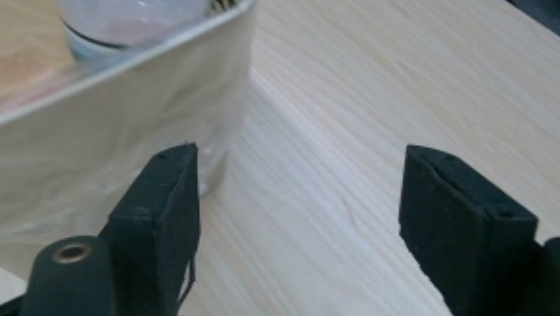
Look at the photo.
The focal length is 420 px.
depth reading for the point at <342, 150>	0.303 meters.
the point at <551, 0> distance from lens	1.579 meters.
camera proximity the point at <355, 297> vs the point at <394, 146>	The point at <355, 297>.
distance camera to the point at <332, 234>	0.267 meters.
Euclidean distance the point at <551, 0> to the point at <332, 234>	1.761 meters.
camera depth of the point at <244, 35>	0.165 meters.
